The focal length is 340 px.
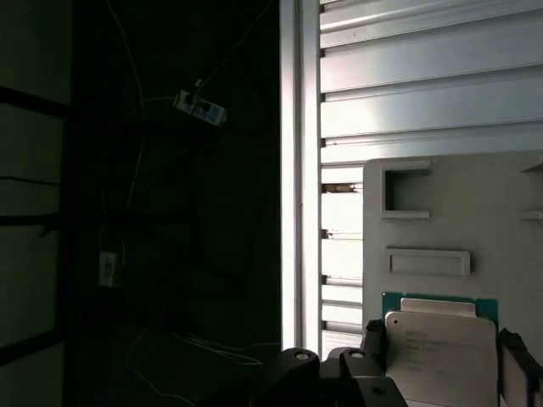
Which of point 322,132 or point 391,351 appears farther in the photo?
point 322,132

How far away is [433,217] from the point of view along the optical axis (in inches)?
9.39

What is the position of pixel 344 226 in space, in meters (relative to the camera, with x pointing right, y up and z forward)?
(0.059, -0.013, 0.265)

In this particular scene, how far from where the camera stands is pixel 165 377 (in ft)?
4.173

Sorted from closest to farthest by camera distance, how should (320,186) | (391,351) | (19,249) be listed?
1. (391,351)
2. (320,186)
3. (19,249)

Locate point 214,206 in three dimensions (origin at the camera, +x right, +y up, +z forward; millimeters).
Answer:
(-197, 13, 1190)

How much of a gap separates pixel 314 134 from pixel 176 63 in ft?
3.767

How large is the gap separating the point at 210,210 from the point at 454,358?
43.00 inches

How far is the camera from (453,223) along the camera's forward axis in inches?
9.19

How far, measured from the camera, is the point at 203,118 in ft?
3.942

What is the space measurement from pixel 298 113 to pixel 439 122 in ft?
0.348

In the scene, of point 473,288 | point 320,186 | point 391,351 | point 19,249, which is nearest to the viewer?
point 391,351

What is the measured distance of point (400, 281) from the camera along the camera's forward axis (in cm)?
24.1

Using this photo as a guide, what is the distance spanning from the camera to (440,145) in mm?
243

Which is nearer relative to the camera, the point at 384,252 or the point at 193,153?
the point at 384,252

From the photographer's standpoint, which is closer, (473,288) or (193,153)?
(473,288)

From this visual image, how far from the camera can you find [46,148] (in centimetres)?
132.7

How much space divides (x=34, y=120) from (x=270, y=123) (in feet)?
3.010

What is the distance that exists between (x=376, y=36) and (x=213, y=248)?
1.013m

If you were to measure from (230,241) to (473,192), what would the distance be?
988 millimetres

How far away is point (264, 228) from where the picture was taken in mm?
1128

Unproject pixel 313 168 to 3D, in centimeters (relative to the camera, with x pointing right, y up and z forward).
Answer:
(3.5, 3.3, 27.0)

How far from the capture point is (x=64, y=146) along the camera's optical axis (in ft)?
4.709
